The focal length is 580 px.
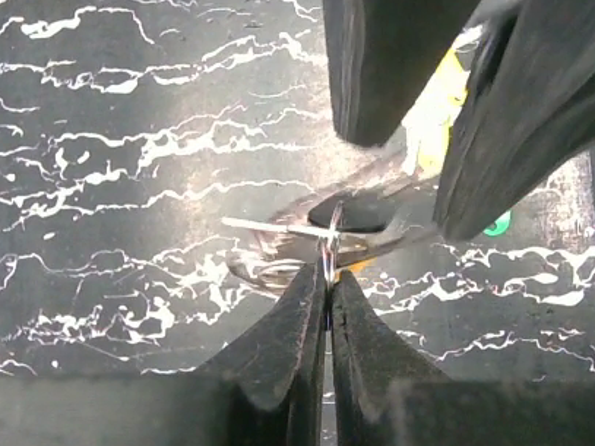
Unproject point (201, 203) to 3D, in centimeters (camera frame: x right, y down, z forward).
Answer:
(-7.2, -1.5, 43.9)

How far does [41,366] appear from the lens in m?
0.472

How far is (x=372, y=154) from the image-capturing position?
1.337 ft

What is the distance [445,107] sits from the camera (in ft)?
1.281

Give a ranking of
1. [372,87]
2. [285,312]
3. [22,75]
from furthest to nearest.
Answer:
[22,75]
[372,87]
[285,312]

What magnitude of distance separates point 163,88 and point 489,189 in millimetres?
382

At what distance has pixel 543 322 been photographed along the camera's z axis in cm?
38.2

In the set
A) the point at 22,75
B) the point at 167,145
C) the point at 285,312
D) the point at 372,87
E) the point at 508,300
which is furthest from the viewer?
the point at 22,75

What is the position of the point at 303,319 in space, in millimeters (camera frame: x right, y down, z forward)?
(1, 17, 104)

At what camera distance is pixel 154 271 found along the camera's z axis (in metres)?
0.448

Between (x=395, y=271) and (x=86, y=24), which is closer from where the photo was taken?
(x=395, y=271)

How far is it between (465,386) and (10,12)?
21.18 inches

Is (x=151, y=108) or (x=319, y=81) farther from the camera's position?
(x=151, y=108)

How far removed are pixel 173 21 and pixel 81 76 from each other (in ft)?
0.288

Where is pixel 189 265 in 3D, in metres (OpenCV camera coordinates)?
(-0.081, 0.032, 0.441)

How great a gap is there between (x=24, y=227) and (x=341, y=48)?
1.399 ft

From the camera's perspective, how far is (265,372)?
0.080 m

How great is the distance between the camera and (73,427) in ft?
0.109

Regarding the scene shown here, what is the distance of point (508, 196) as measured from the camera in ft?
0.338

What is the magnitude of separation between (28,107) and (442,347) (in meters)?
0.374

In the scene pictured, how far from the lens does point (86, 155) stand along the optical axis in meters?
0.461

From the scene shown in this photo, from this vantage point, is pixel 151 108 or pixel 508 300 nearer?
pixel 508 300

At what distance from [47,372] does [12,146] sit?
18.4 centimetres
